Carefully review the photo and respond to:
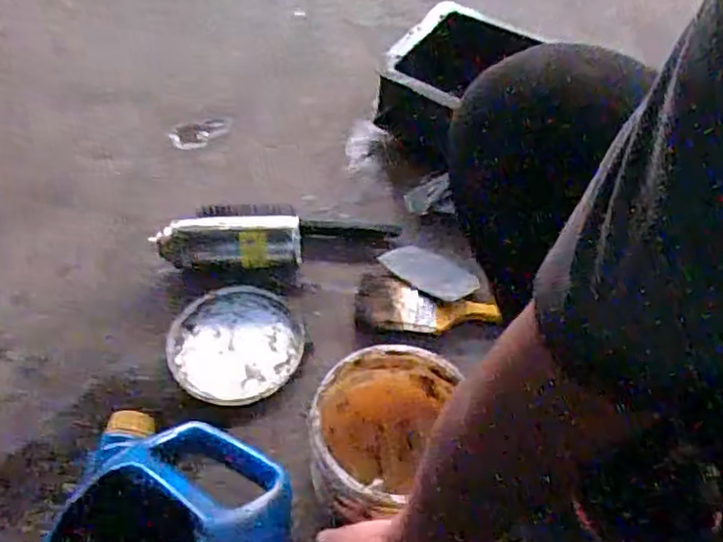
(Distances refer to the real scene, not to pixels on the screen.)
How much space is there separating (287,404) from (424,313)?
0.194m

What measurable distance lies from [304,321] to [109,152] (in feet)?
1.376

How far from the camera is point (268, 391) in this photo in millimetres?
738

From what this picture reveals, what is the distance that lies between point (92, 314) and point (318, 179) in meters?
0.380

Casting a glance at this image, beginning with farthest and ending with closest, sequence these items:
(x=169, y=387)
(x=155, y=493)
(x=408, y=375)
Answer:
(x=169, y=387) → (x=408, y=375) → (x=155, y=493)

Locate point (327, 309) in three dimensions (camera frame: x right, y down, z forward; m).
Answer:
(-0.042, 0.048, 0.814)

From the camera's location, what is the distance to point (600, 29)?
1.324 metres

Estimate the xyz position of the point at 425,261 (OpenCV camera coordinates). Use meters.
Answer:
(0.082, -0.012, 0.837)

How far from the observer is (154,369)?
0.751 m

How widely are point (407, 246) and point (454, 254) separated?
0.062m

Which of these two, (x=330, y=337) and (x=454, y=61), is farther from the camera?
(x=454, y=61)

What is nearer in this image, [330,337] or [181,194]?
[330,337]

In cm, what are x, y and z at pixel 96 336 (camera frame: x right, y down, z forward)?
(-31.6, 7.8, 77.8)

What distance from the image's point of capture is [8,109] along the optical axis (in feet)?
3.199

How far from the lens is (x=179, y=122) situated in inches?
40.42

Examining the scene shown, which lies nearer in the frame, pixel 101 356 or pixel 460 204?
pixel 101 356

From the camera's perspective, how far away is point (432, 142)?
964mm

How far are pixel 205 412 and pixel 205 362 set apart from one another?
62mm

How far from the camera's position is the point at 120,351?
2.511ft

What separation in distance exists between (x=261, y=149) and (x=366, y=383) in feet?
1.552

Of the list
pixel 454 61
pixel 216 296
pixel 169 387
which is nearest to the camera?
pixel 169 387

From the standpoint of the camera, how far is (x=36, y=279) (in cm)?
81.9

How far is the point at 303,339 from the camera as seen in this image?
2.582ft
